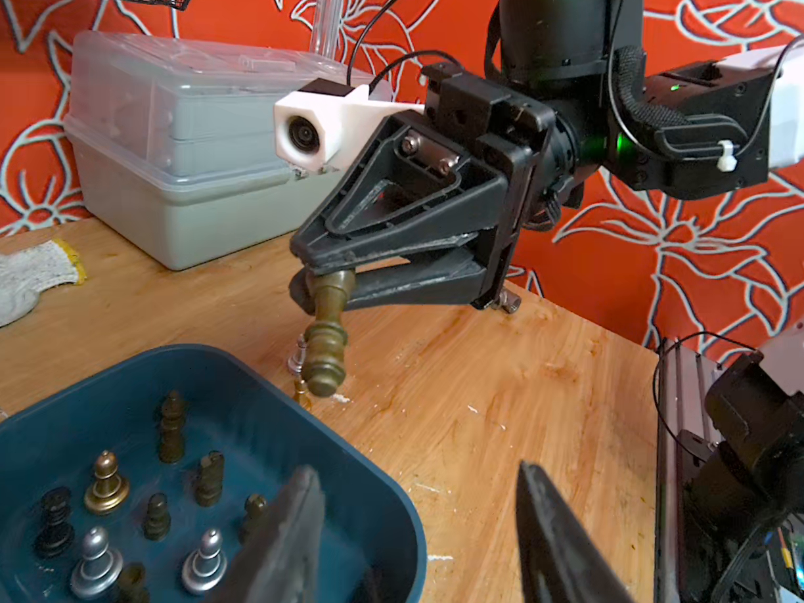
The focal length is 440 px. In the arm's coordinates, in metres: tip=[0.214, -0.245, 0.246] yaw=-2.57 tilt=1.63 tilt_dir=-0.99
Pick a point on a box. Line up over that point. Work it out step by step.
Box: at (190, 354)
Going straight down, the gripper lands: below the picture
Offset right in the picture ≈ -0.139 m
Offset up in the picture ≈ 0.213 m
Picture right, in the arm's axes = (cos(yaw), sin(yaw)) = (cos(-2.57), sin(-2.57)) = (-0.841, -0.541)
Picture up, in the arm's axes = (-sin(yaw), cos(yaw)) = (0.541, -0.841)
Move = offset right · picture right + offset up · picture up = -0.139 · (-0.841, -0.541) + 0.213 · (0.541, -0.841) = (0.232, -0.104) m
Goal = tip + move = (0.214, -0.245) + (0.232, -0.104) = (0.446, -0.349) m
Length of the move = √(0.232² + (-0.104)²) = 0.254 m
Lined up before the move (within 0.02 m)? 0.254 ≥ 0.02, so no
